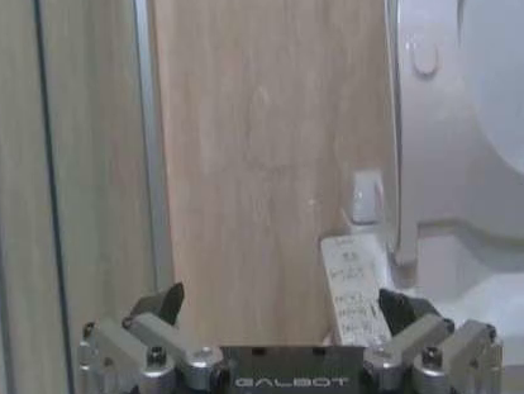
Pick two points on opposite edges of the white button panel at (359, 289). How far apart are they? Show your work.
True size: about 6.3 cm
Opposite edges: (330, 294), (378, 286)
Size in the image = sqrt((378 - 330)^2 + (294 - 286)^2) = 49 px
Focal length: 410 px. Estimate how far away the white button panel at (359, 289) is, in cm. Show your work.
Depth = focal length * true size / size in the image = 410 * 6.3 / 49 = 52.7 cm
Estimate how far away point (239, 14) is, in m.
0.859
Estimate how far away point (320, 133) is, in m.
0.866
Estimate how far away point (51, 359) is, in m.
0.496
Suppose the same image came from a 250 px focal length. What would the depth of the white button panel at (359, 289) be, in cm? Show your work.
Depth = focal length * true size / size in the image = 250 * 6.3 / 49 = 32.1 cm
